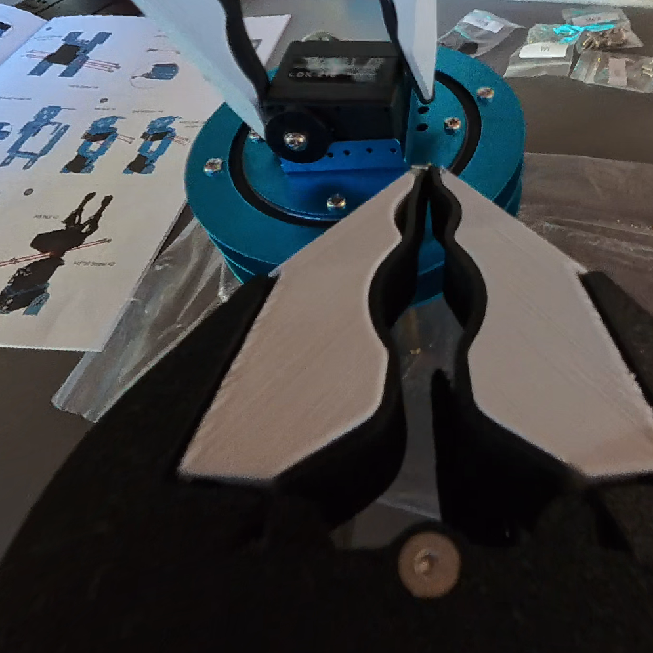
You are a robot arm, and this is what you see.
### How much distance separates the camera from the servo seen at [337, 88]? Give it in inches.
Approximately 6.0 inches

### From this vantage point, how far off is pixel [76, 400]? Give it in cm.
Approximately 24.9 centimetres

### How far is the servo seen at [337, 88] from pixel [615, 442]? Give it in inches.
Approximately 5.0 inches

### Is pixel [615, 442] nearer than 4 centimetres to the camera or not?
No

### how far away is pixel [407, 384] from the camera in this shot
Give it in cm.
Approximately 20.9 centimetres

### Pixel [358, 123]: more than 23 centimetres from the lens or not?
No

